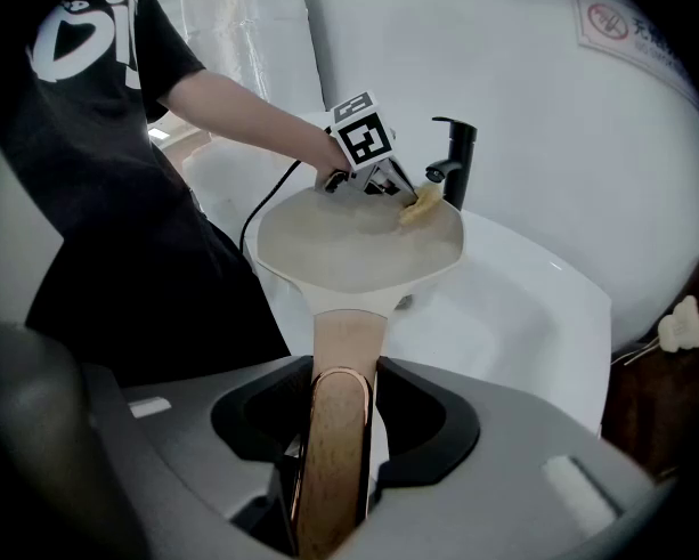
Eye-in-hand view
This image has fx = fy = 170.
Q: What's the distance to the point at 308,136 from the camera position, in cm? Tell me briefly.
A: The camera is separated from the point at 308,136 by 19.2 cm.
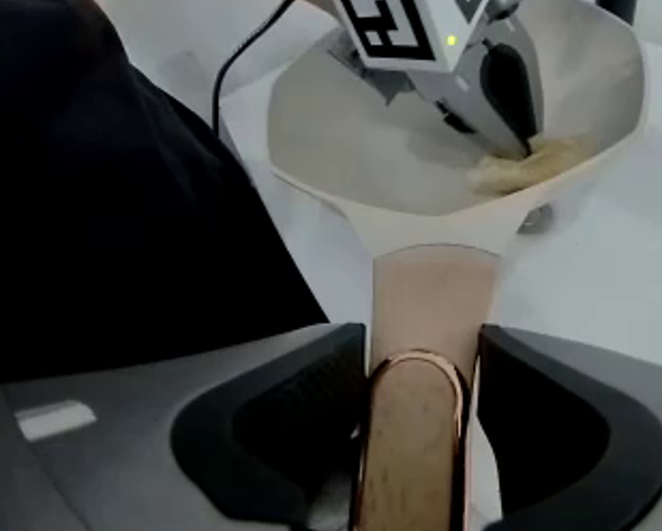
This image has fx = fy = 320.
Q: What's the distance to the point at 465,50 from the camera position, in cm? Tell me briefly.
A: The camera is separated from the point at 465,50 by 15.2 cm.
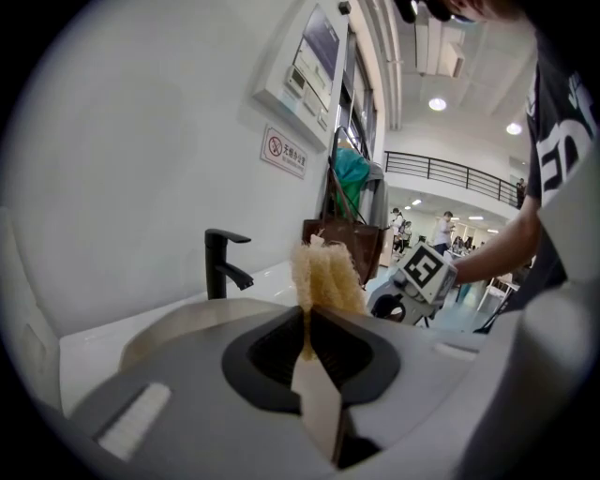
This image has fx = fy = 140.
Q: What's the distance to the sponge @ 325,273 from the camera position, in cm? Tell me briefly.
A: The camera is separated from the sponge @ 325,273 by 11.4 cm.
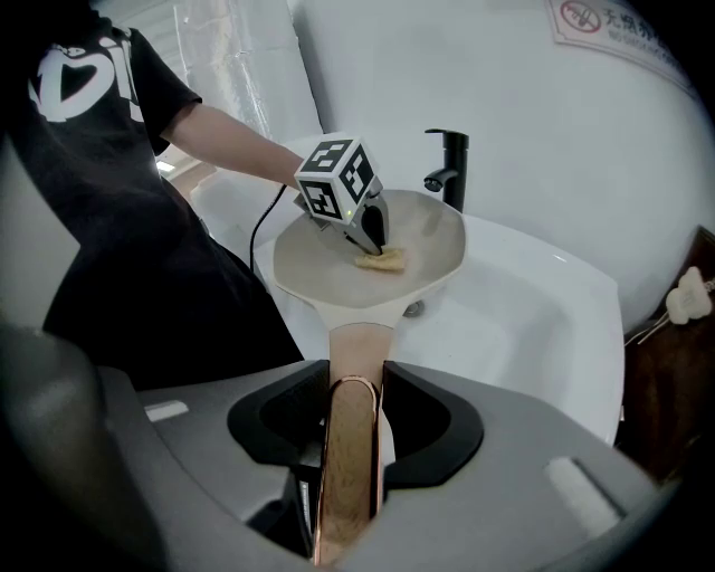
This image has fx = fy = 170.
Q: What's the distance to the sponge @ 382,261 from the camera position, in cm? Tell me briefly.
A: The camera is separated from the sponge @ 382,261 by 29.6 cm.
